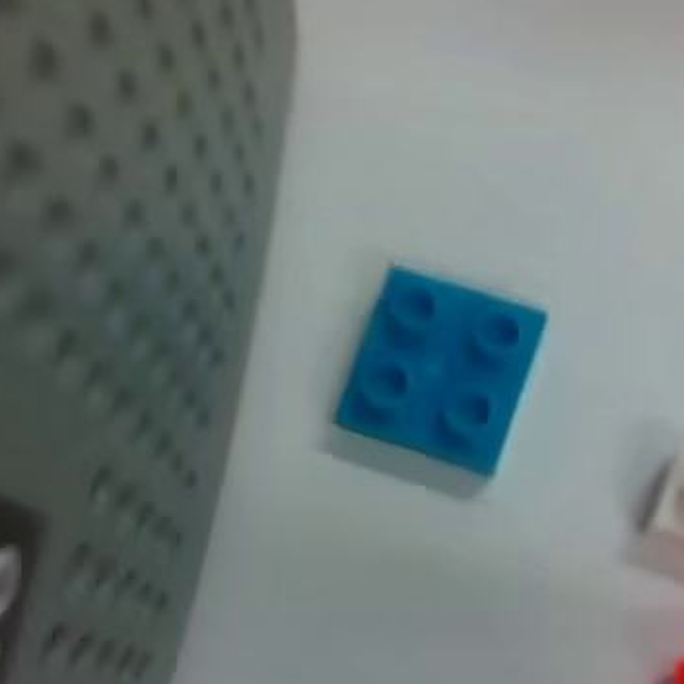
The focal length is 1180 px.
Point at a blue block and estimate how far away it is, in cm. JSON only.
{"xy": [440, 372], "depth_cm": 21.6}
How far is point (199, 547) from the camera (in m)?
0.208
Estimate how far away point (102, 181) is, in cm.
13.0
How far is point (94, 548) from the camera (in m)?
0.147
